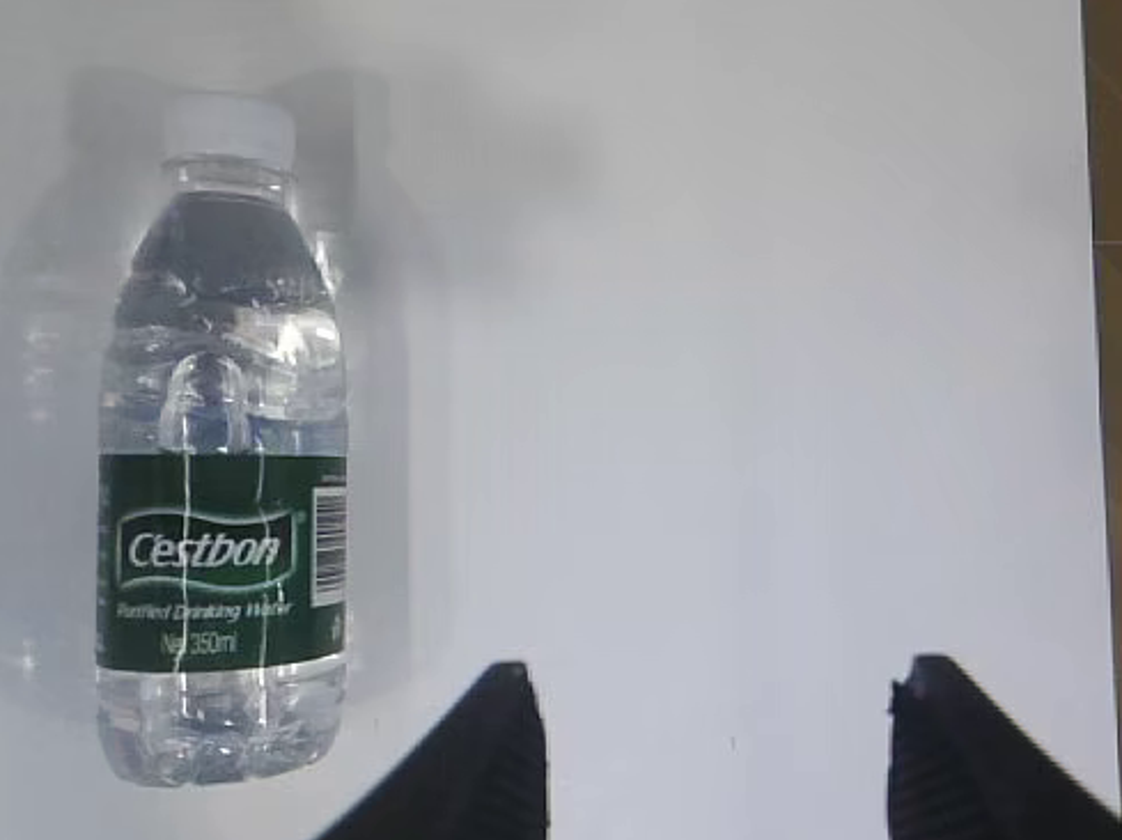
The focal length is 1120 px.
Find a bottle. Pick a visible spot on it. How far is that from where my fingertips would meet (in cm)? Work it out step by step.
Where the fingertips would meet: pixel (715, 691), depth ≈ 12.1 cm
Bottle: pixel (223, 411), depth ≈ 28.3 cm
Forward = object depth − fingertip depth = 28.3 − 12.1 = 16.2 cm
Right of the fingertips ≈ -12.4 cm
Down from the fingertips ≈ -3.6 cm
Total distance = √(forward² + right² + down²) = √(16.2² + (-12.4)² + (-3.6)²) = 20.7 cm
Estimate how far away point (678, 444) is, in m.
0.370
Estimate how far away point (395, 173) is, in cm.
34.9
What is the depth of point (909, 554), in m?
0.390
